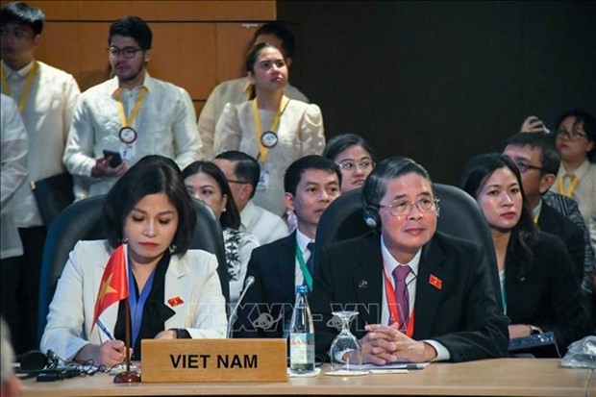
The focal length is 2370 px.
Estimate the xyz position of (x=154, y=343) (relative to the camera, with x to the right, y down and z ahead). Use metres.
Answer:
(-0.43, 0.43, 7.03)

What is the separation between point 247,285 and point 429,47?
29.0 feet

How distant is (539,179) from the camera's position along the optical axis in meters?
11.6

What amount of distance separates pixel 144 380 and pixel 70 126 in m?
6.22

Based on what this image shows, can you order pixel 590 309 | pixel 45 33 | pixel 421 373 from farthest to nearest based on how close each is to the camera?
pixel 45 33, pixel 590 309, pixel 421 373

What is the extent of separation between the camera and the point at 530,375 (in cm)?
708

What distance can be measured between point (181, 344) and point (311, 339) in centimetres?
50

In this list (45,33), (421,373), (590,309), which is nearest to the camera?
(421,373)

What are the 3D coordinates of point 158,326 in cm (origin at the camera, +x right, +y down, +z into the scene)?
(-48, 44, 818)

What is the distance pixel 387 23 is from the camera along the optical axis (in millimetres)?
16948

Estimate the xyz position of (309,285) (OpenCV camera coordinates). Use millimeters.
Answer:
(45, 353, 9679)

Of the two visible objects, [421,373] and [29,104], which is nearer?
[421,373]

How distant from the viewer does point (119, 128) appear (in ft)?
42.2

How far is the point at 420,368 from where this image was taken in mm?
7403

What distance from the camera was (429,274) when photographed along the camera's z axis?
818 centimetres

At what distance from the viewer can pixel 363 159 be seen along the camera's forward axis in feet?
38.9

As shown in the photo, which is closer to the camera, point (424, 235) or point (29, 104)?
point (424, 235)

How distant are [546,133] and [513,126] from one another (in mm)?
3316

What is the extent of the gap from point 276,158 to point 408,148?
153 inches

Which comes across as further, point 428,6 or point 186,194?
point 428,6

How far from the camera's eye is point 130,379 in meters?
7.02

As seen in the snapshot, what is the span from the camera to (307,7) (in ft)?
55.2

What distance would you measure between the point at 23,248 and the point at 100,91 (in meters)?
0.96
